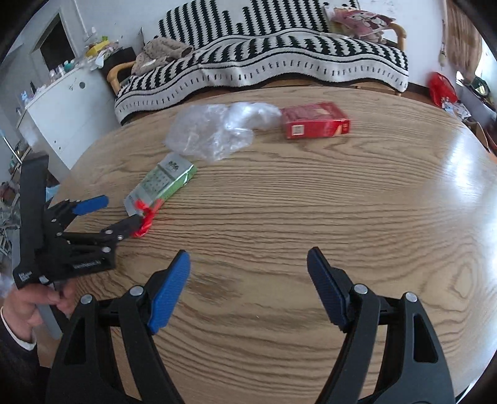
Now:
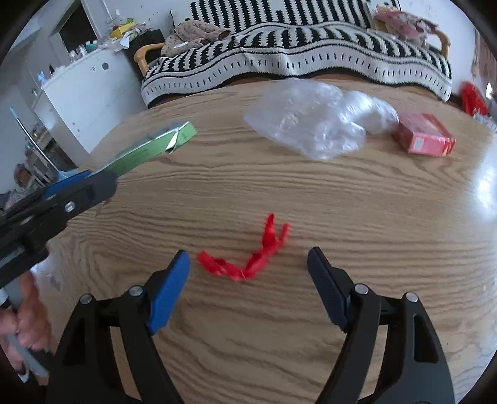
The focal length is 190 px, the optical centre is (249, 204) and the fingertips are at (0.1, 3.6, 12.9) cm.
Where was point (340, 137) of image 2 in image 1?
[230, 141]
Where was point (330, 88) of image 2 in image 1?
[216, 106]
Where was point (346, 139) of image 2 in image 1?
[234, 141]
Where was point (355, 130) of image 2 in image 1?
[240, 132]
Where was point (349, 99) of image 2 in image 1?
[232, 111]
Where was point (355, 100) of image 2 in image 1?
[236, 110]
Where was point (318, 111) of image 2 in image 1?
[211, 126]
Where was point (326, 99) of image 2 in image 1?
[215, 115]
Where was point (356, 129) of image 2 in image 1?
[241, 131]
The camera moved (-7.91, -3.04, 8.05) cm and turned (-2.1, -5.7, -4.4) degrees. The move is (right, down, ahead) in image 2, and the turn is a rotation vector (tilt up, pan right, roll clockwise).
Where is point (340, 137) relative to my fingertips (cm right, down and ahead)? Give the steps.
Match in image 1: (230, 141)
Lens distortion: too large to triangulate
Depth: about 14.4 cm
Right of the camera: about 7.9 cm
Down from the camera: about -5.8 cm
From the fingertips = (right, down, depth) - fingertips = (7.9, -5.8, 14.4) - (0.1, 3.6, 12.9) = (7.8, -9.4, 1.5) cm
If I closed now, would that point be between the fingertips? no
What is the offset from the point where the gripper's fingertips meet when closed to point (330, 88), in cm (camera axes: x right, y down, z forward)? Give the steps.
Match in image 1: (216, 106)
Lens distortion: too large to triangulate
Depth: about 14.1 cm
Right of the camera: about 7.6 cm
Down from the camera: about -10.8 cm
From the fingertips = (right, down, depth) - fingertips = (7.6, -10.8, 14.1) - (0.1, 3.6, 12.9) = (7.5, -14.4, 1.2) cm
If I closed now, would that point be between the fingertips? no
